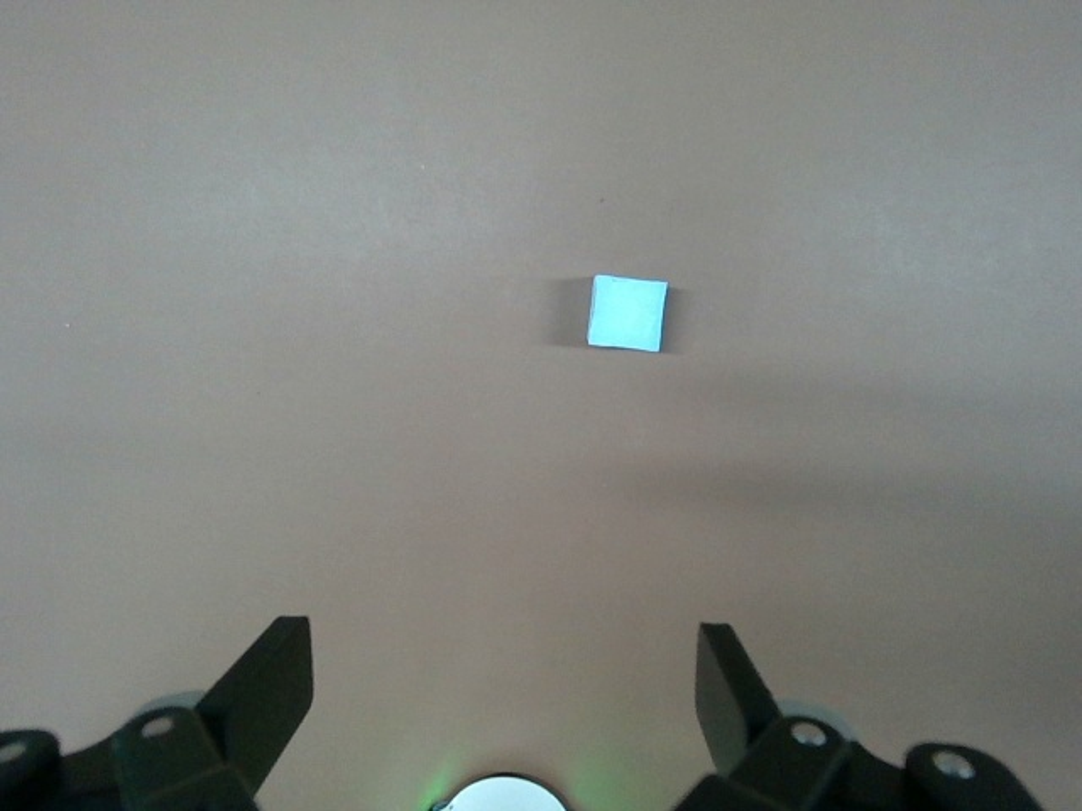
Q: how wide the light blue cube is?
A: 2.3 inches
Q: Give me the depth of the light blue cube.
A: 22.1 inches
